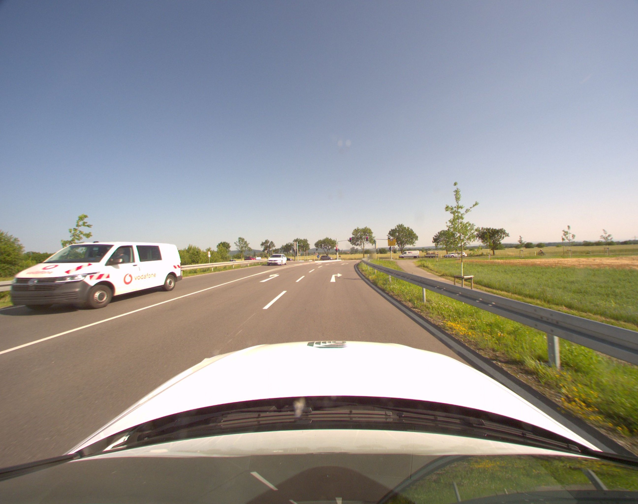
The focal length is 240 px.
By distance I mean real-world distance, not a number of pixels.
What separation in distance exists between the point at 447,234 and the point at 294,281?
792 centimetres

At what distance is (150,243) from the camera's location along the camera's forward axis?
365 inches

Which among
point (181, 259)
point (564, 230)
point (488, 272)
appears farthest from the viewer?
point (564, 230)

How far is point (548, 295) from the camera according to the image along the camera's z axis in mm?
15282

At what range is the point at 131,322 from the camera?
5.32 metres

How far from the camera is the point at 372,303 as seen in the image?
699 centimetres

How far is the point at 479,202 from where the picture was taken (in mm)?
11357

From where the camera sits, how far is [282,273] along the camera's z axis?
1805 cm

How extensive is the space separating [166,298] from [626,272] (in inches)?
1471

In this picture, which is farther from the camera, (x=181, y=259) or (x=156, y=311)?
(x=181, y=259)

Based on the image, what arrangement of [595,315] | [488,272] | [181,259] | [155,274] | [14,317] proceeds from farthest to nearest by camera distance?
[488,272] > [595,315] > [181,259] > [155,274] > [14,317]

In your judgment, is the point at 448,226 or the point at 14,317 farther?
the point at 448,226

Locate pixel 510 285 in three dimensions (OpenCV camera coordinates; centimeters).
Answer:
(1481, 274, 1890)

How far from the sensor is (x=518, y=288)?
59.2ft

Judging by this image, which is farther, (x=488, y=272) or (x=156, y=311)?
(x=488, y=272)

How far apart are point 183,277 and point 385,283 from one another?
29.2ft

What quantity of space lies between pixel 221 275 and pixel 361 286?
35.7 feet

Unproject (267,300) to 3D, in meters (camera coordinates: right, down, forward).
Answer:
(-1.78, 1.57, 7.65)

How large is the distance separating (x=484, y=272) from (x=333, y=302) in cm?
2689

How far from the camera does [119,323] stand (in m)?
5.30

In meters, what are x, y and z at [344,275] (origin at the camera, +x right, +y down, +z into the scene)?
(1.40, 1.59, 15.53)

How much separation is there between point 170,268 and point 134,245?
1699mm

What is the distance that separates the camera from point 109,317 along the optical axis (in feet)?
19.2
